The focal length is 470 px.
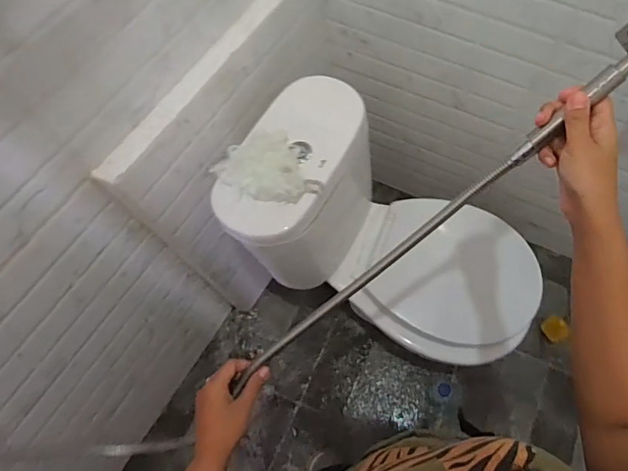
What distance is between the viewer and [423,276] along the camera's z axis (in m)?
1.097

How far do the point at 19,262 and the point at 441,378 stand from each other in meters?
1.124

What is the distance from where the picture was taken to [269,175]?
0.835 meters

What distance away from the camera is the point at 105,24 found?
2.278 ft

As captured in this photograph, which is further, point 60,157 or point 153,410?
point 153,410

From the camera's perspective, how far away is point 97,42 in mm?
697

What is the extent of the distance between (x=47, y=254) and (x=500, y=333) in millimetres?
916

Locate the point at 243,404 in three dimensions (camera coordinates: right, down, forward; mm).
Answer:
(-81, 207, 611)

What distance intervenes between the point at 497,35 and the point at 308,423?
3.891ft

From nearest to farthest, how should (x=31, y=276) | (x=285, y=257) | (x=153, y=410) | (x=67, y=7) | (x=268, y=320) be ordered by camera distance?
1. (x=67, y=7)
2. (x=31, y=276)
3. (x=285, y=257)
4. (x=153, y=410)
5. (x=268, y=320)

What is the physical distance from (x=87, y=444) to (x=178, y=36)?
96.0cm

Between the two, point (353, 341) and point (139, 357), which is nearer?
point (139, 357)

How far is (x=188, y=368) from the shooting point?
1.526m

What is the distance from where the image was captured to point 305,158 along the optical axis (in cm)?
89.4

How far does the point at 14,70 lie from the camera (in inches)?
24.46

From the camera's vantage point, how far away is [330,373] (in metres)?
1.496

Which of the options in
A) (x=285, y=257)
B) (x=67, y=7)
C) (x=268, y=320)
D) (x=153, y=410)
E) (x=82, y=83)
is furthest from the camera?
(x=268, y=320)

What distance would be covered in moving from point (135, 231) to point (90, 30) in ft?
1.359

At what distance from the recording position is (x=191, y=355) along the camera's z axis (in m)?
1.503

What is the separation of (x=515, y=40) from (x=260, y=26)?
1.636 feet

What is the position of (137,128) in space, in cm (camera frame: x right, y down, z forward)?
(-28.4, -17.9, 83.3)

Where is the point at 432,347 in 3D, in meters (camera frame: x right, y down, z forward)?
(0.284, 0.264, 1.086)

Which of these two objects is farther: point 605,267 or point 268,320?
point 268,320
